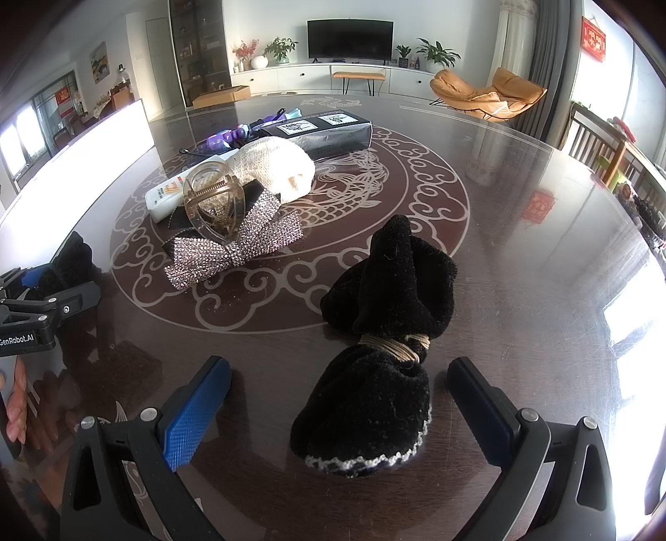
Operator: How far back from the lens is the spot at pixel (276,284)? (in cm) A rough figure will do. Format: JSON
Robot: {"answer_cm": 15}
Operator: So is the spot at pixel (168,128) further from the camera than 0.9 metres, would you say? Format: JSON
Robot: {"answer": false}
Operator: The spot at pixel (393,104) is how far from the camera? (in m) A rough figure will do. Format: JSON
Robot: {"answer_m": 0.39}
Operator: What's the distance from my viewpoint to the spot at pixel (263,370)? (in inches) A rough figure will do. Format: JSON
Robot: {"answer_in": 5}
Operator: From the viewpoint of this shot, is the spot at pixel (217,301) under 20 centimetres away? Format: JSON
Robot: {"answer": true}
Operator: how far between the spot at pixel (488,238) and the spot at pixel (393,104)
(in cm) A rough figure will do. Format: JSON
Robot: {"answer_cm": 38}
